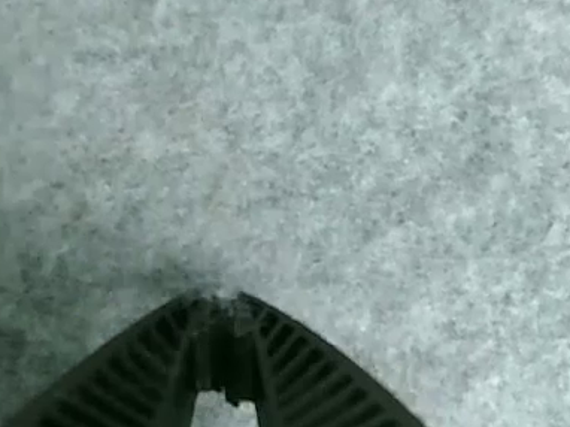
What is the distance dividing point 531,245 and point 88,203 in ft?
0.286

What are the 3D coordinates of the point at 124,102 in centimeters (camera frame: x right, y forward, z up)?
(-3.2, 13.3, 2.2)

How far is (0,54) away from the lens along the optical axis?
5.21 inches

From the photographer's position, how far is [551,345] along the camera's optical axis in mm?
132

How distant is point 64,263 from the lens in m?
0.129

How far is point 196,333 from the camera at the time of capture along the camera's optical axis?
11.2 centimetres

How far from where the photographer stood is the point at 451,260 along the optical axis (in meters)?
0.133

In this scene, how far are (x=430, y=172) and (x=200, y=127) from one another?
0.047 m

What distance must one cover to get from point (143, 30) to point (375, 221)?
61 millimetres

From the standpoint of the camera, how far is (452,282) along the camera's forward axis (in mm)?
133

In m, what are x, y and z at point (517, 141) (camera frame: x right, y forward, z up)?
(0.047, 0.136, 0.015)

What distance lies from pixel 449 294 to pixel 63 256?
0.075m

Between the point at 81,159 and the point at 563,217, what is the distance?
3.77 inches

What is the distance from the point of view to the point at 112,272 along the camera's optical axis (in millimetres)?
129

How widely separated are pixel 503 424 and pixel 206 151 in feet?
0.253

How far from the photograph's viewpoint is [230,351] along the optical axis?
0.376ft

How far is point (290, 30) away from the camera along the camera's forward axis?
0.447ft

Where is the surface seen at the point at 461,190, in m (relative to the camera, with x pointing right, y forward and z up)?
(0.035, 0.134, 0.005)
